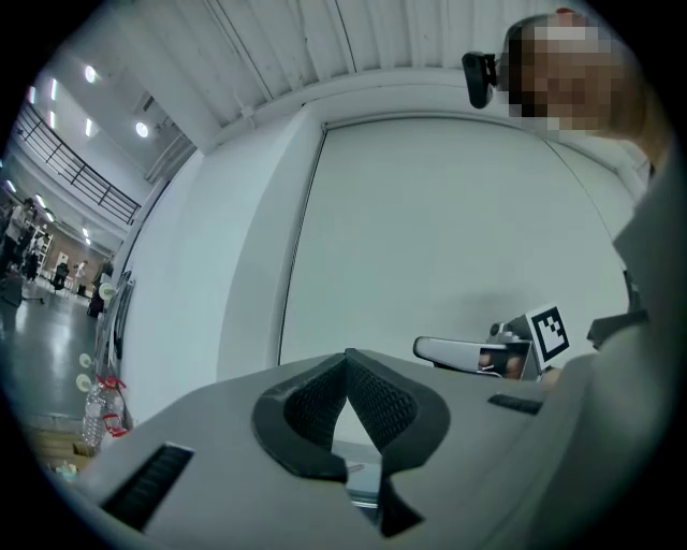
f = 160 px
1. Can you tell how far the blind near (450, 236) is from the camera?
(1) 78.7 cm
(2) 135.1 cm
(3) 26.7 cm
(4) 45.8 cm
4
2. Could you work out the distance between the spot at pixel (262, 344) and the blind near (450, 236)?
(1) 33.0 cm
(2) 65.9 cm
2
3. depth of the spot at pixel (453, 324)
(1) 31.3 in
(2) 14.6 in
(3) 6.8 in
2
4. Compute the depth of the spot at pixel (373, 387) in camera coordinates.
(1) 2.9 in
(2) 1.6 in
1
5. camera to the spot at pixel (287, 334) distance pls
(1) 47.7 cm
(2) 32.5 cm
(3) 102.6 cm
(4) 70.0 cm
1
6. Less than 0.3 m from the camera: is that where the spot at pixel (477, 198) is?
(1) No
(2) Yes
1
